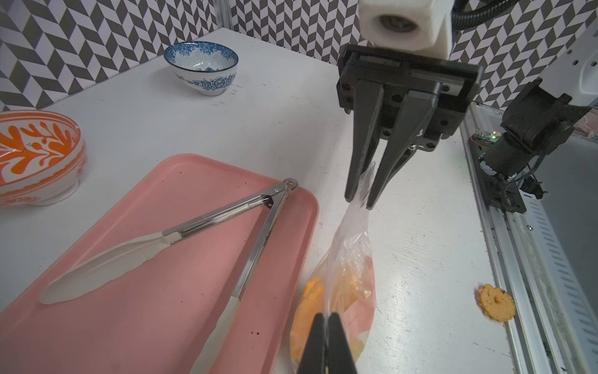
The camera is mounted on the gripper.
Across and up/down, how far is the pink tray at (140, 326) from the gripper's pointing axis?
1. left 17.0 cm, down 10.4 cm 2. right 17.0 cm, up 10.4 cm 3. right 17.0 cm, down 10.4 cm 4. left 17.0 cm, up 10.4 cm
1
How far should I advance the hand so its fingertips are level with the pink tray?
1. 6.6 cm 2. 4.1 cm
1
